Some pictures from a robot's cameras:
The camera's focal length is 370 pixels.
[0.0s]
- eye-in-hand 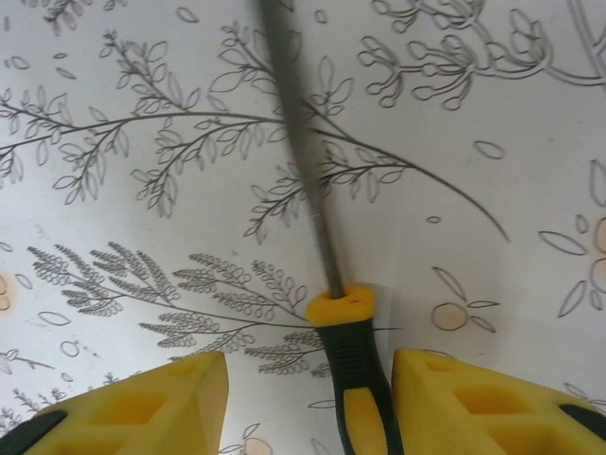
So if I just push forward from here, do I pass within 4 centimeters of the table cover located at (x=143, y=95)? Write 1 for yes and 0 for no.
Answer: 0
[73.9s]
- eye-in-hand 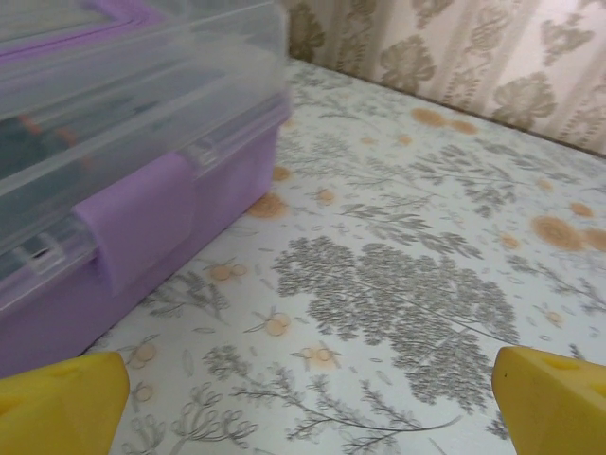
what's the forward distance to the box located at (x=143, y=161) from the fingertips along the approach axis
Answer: 7.8 centimeters.
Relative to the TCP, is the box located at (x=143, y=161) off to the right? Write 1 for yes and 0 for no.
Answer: 0
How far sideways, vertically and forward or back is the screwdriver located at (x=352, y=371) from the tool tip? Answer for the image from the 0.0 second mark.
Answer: Right 1.1 centimeters, down 0.1 centimeters and back 0.1 centimeters.
